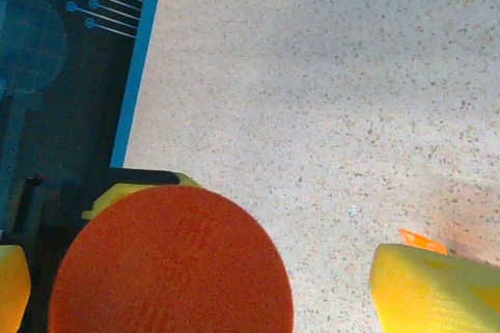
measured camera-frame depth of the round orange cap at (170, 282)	79 mm
